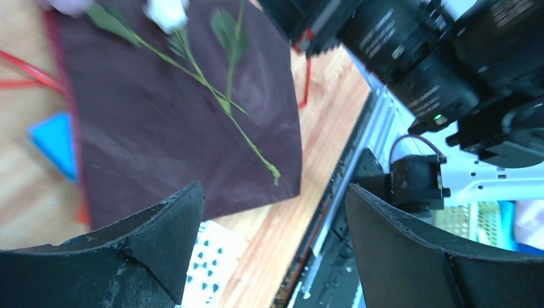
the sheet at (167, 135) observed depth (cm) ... 28.2
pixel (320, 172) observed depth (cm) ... 45.3
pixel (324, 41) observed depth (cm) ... 20.1
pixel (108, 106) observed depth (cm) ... 24.4
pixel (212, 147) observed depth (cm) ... 32.2
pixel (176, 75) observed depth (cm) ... 31.2
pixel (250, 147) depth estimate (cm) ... 35.7
